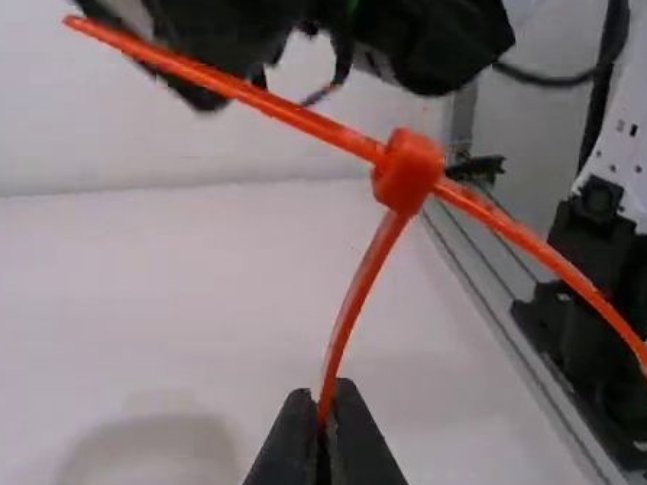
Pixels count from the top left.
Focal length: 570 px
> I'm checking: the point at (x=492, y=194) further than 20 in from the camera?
yes
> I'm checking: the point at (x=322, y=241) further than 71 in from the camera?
no
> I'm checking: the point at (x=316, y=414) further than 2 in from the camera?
yes
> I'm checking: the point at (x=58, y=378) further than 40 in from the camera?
no
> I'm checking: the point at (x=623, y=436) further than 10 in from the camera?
yes
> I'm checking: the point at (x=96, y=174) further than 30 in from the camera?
yes
